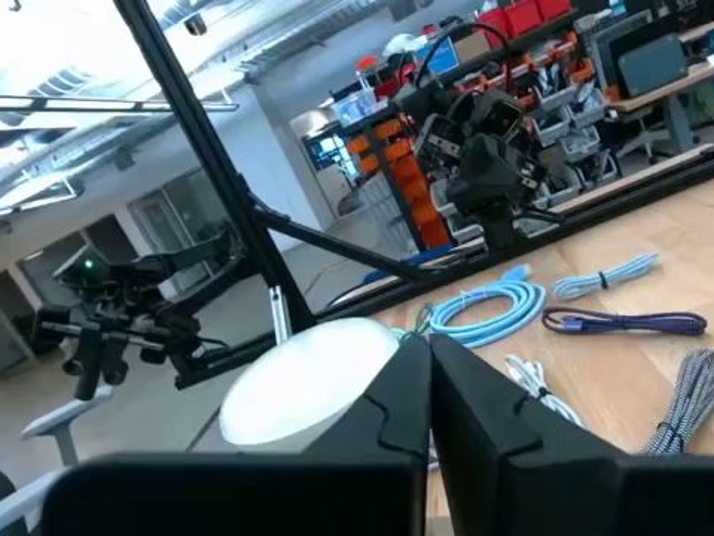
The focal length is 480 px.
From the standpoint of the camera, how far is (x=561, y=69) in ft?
6.871

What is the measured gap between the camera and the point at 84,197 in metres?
5.444

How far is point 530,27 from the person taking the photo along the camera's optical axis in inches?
81.76

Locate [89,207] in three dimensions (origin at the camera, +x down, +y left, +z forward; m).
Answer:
(-0.670, 2.967, 5.457)

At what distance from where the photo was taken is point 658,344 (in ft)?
1.264

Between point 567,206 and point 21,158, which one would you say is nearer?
point 567,206

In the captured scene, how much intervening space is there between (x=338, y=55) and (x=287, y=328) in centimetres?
508.1

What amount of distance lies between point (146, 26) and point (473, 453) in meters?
0.809

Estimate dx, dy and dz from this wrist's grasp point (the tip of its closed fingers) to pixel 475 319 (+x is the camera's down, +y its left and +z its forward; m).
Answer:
(0.045, -0.133, 0.486)

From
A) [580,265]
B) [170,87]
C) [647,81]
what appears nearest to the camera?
[580,265]

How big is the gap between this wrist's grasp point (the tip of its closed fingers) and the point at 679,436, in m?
0.263

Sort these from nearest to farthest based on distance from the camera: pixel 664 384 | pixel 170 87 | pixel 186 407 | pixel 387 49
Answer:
1. pixel 664 384
2. pixel 170 87
3. pixel 186 407
4. pixel 387 49

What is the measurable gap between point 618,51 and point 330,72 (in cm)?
373.3

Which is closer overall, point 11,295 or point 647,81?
point 647,81

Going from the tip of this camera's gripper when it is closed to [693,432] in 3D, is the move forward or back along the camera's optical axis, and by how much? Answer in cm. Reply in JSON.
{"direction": "forward", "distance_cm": 17.9}

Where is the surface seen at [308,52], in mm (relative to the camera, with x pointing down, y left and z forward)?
(-2352, 523, 5280)

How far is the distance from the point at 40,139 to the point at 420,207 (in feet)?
13.918

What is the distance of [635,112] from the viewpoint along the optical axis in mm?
2092

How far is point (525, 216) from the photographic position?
0.746 m

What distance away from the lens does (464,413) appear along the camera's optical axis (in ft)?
0.237

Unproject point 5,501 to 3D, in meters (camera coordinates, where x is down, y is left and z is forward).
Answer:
(0.427, 0.644, 0.900)

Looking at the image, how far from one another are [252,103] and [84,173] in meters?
2.000

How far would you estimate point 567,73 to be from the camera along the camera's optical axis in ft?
6.879

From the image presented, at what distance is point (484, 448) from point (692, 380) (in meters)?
0.336

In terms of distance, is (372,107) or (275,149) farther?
(275,149)

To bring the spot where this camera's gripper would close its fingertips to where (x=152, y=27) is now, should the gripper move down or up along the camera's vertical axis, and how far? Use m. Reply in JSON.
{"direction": "up", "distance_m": 0.371}

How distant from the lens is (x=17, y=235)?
5.404 m
